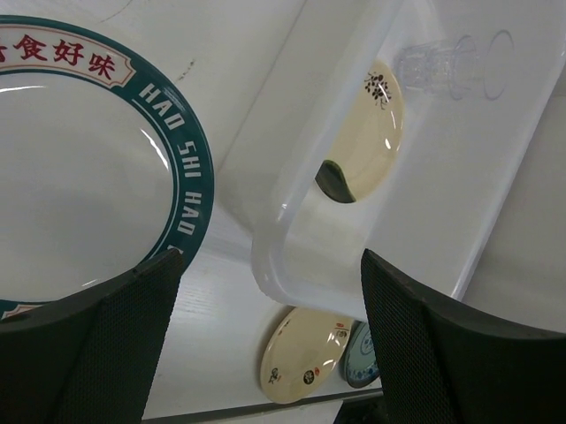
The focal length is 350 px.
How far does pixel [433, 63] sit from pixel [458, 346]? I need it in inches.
14.7
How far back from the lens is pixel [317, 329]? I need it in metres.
0.449
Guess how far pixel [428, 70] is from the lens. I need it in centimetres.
37.0
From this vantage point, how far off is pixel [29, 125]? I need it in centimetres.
19.9
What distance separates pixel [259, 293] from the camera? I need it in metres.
0.367
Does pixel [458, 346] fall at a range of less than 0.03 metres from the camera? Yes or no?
No
